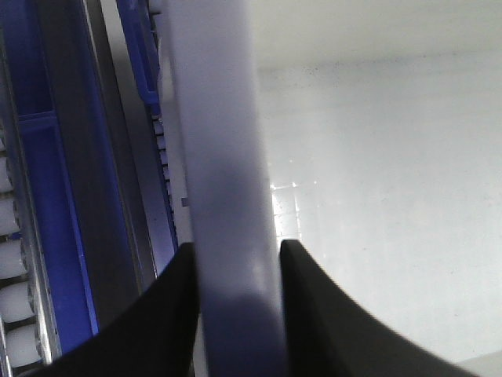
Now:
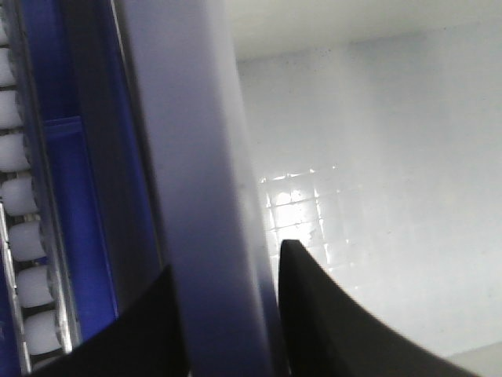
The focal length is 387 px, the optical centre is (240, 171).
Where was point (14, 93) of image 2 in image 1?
out of view
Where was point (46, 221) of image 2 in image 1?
[20, 199]
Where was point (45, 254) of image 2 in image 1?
[18, 229]
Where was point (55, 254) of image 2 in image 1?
[28, 230]
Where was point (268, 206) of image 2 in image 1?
hidden
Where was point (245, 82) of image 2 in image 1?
hidden
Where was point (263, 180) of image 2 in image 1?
hidden
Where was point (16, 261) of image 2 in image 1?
out of view
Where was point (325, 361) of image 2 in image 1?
on the gripper
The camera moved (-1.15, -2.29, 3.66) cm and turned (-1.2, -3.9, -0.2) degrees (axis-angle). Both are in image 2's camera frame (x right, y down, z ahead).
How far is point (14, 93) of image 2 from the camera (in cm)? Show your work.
Match in image 1: out of view, so can't triangulate
Depth by eye ≈ 32.2 cm
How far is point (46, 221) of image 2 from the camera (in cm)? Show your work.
Match in image 1: (20, 199)
Lens distortion: small
Without the rotation = (20, 199) rotated by (1.2, 3.9, 0.2) degrees = (54, 189)
Shift in y = 189 − 221 = -32 px
Pixels from centre = 189 − 171 = 18 px
Depth = (focal length × move down − pixels from centre × move ahead) / shift = (387 × (-2.29) − 18 × 3.66) / (-32) = (-886.23 − 65.88) / (-32) = -952.11 / (-32) = 29.8 cm
